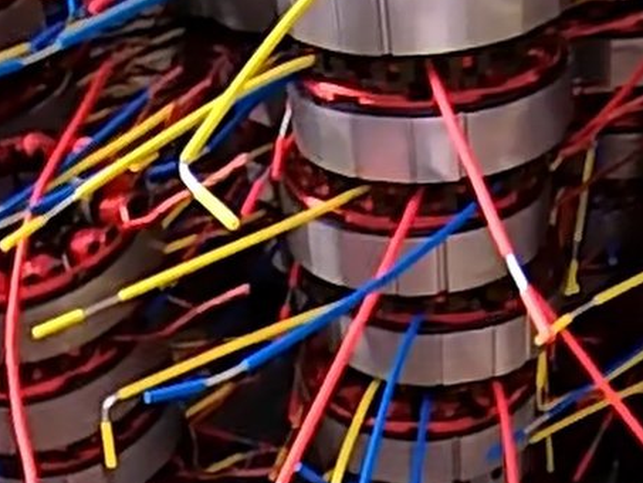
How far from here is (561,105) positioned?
1.147ft

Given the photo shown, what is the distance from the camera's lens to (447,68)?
0.318 metres

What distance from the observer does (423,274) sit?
13.76 inches

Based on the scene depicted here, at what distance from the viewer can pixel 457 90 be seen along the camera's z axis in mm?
320

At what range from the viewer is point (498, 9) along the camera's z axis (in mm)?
311

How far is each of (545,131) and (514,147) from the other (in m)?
0.012

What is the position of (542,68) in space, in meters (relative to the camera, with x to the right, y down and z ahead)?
(0.065, -0.050, 0.333)

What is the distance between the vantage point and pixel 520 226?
362 mm

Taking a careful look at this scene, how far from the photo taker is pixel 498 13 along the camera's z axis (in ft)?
1.020

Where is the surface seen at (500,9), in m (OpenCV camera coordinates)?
(0.049, -0.063, 0.311)

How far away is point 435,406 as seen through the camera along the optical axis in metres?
0.378

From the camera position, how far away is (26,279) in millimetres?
333

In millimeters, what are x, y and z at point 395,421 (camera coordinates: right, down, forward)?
(25, 60, 381)
